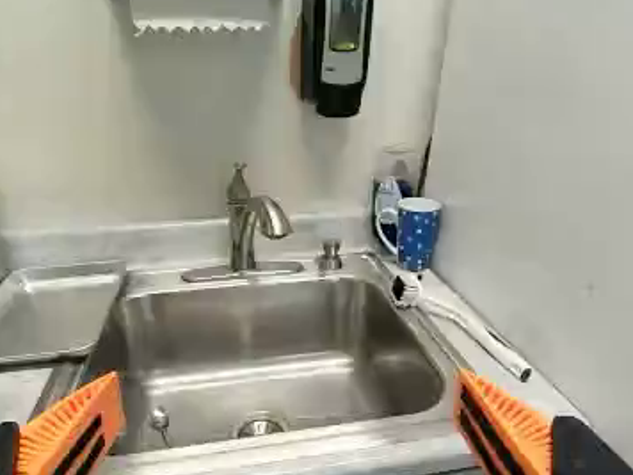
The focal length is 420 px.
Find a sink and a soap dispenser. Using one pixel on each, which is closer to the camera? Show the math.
Sink: pixel (269, 360), depth ≈ 87.0 cm
Soap dispenser: pixel (340, 18), depth ≈ 67.2 cm
Compare the depths: 67.2 < 87.0
Closer to the camera: soap dispenser
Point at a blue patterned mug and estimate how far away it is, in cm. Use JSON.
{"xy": [415, 232], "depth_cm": 79.9}
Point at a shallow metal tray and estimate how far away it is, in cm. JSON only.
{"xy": [41, 317], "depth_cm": 72.0}
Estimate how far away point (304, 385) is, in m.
0.840
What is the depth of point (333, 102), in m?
0.737
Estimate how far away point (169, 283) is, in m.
0.816
